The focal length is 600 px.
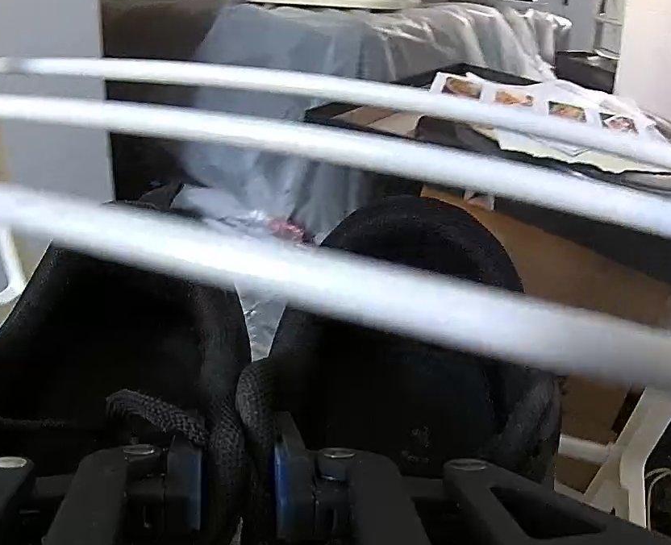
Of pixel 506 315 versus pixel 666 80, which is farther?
pixel 666 80

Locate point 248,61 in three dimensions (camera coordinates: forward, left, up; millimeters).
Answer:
(615, 89, 229)

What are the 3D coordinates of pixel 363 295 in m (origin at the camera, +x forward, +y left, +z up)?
(0.098, -0.005, -0.004)

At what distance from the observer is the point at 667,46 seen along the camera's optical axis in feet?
2.288

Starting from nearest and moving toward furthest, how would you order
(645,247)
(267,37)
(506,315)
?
1. (506,315)
2. (645,247)
3. (267,37)

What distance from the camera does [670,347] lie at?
88mm

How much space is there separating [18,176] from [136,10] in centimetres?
34.6

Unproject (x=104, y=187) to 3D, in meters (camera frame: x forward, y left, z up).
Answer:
(0.584, 0.238, 0.090)

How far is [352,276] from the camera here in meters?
0.098

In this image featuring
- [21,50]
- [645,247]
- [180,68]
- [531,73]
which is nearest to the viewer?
[180,68]

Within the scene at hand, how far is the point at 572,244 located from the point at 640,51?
44.0 centimetres

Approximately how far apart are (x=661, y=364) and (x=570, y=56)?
111.1cm

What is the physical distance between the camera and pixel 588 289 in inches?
19.80

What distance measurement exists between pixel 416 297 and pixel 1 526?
0.071m

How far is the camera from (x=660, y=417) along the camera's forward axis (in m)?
0.268

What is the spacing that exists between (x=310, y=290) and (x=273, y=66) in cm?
54.8

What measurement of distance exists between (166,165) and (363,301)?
2.118ft

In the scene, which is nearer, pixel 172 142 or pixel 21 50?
pixel 21 50

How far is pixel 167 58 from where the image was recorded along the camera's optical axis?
2.249 feet

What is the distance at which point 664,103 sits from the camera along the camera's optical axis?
72.5 centimetres

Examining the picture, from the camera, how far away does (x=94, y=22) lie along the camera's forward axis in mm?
506

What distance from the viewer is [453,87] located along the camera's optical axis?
1.720 ft
